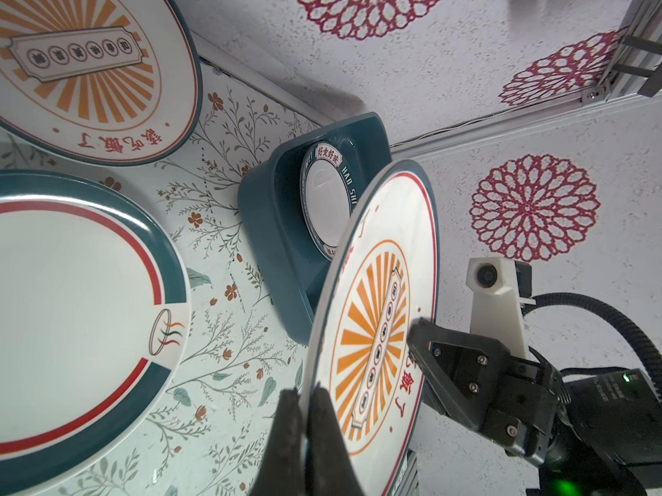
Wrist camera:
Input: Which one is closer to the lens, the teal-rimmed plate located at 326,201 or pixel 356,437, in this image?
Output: Pixel 356,437
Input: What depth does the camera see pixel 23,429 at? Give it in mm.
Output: About 150 millimeters
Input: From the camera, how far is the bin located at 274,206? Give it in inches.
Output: About 10 inches
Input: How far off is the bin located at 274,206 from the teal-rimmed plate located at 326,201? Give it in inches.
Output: About 7 inches
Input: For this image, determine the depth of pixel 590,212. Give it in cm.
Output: About 58 centimeters
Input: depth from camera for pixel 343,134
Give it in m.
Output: About 0.49 meters
